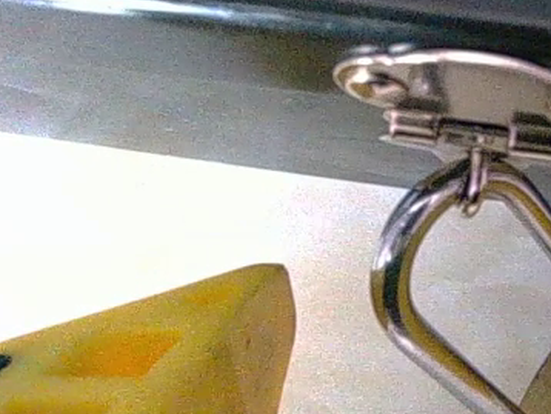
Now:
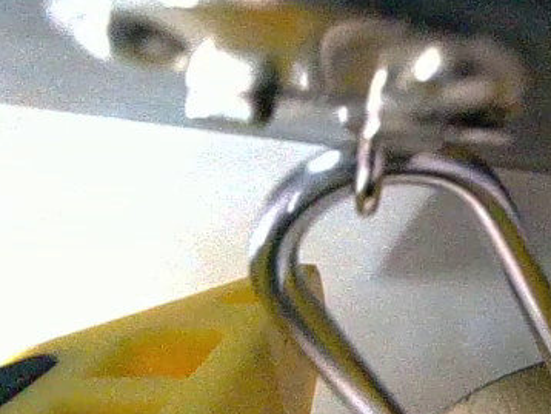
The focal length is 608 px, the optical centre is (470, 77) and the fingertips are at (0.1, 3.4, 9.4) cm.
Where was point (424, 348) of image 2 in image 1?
[498, 343]
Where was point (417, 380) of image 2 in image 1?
[501, 371]
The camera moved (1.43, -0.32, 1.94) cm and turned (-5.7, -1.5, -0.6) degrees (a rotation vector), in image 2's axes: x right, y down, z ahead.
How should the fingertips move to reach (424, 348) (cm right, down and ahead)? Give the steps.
In image 1: (498, 343)
Lens distortion: small
Without the rotation = (498, 343) rotated by (5.7, 1.5, 0.6) degrees = (510, 274)
Disparity in x = 510 - 424 = 86 px
Pixels from centre = 510 - 470 = 40 px
Depth = (focal length * move right - pixels from centre * move ahead) / disparity = (608 * 1.43 - 40 * 1.94) / 86 = (869.44 - 77.6) / 86 = 791.84 / 86 = 9.2 cm
Right of the camera = (x - centre x) * depth / focal length = (424 - 470) * 9.2 / 608 = -0.7 cm
Down from the camera = (y - centre y) * depth / focal length = (348 - 77) * 9.2 / 608 = 4.1 cm
From the fingertips = (right, down, depth) - fingertips = (-0.7, 4.1, 9.2) - (0.1, 3.4, 9.4) = (-0.8, 0.7, -0.2) cm
Between the fingers? yes
